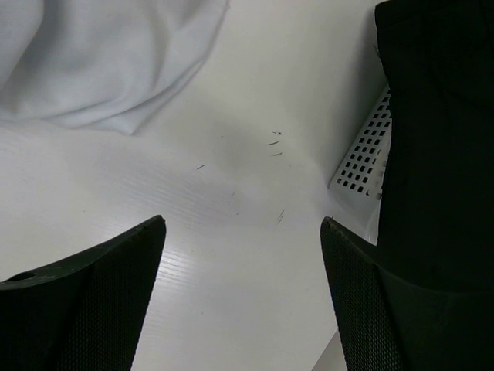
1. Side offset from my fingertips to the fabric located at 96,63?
10.9 cm to the left.
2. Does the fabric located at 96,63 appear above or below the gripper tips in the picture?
The fabric located at 96,63 appears above the gripper tips in the picture.
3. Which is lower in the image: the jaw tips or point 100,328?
In the image, point 100,328 appears lower than the jaw tips.
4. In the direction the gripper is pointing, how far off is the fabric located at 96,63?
Estimated 12.4 cm.
